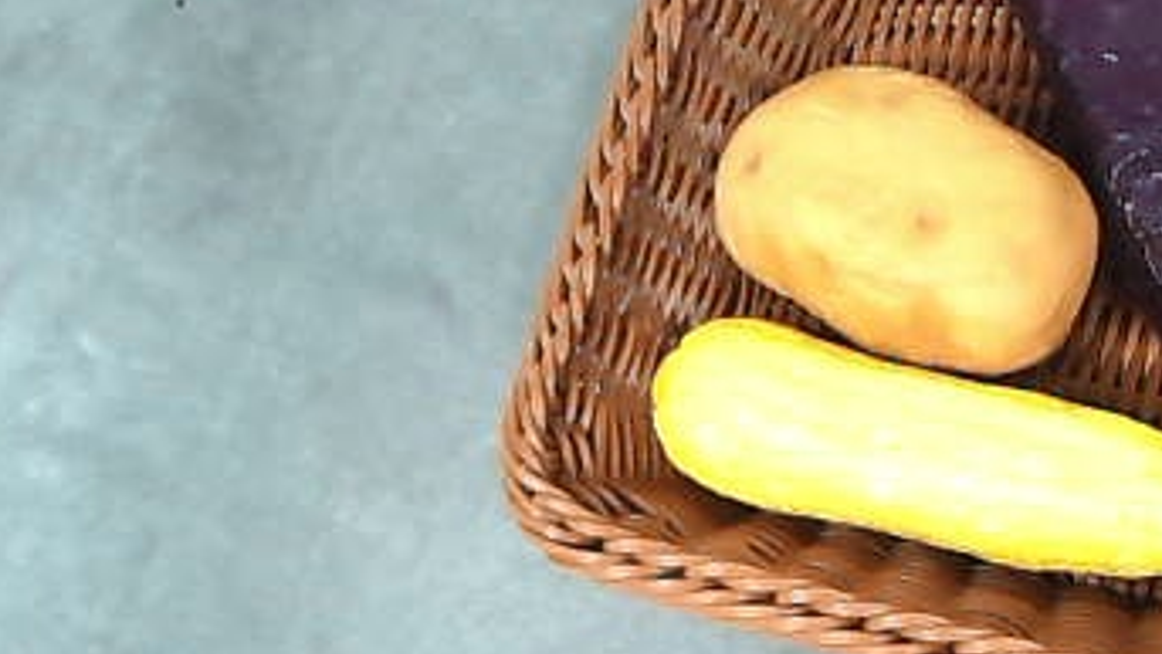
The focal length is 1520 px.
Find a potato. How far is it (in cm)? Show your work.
Pixel: (875, 194)
Opposite edges: (749, 115), (1071, 322)
Apparent size = √((1071 − 749)² + (322 − 115)²) = 383 px
Real size ≈ 8.5 cm
Distance from the camera = focal length × real size / apparent size = 1520 × 8.5 / 383 = 33.7 cm
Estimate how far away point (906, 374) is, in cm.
33.3
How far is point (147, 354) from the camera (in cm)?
46.3
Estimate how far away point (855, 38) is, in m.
0.40
